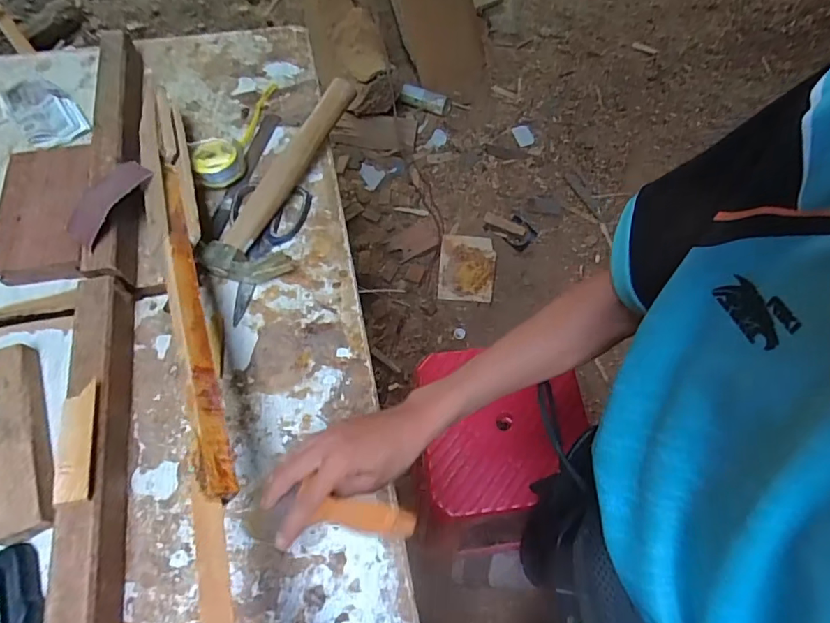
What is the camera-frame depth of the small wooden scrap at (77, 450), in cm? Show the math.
Edges: (87, 384), (79, 502)
Actual size parallel to the image plane ~ 9.7 cm
Size in the image = sqrt((87 - 79)**2 + (502 - 384)**2) = 118 px
Focal length ~ 500 px
Depth = focal length * actual size / size in the image = 500 * 9.7 / 118 = 41.1 cm
